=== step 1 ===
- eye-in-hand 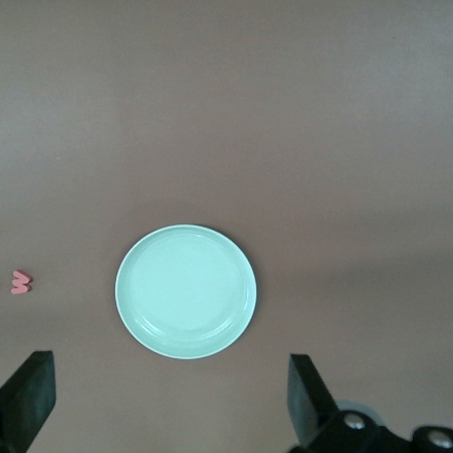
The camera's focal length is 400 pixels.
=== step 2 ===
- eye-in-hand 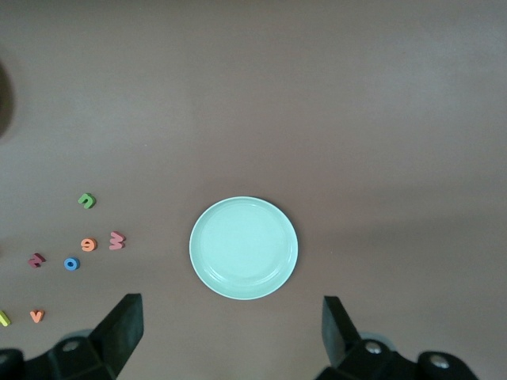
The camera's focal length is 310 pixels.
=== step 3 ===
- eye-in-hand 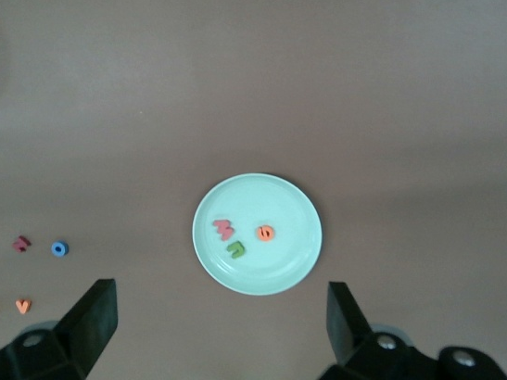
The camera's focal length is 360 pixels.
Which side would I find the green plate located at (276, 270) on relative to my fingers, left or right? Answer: right
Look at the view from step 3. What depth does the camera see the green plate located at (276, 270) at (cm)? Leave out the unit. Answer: 57.2
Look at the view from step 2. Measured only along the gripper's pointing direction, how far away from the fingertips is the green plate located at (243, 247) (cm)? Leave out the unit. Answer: 40.4
